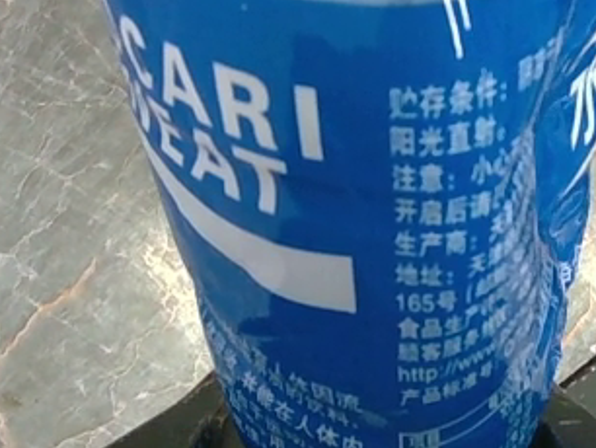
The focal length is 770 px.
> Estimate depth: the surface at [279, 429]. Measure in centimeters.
about 8.1 cm
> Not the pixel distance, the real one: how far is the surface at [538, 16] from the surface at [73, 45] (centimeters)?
about 31.8 cm
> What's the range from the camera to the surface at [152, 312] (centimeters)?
about 35.2 cm
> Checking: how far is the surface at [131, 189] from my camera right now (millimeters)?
about 347 mm
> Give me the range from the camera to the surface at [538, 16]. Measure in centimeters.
about 5.0 cm
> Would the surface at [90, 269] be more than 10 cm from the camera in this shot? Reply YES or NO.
YES
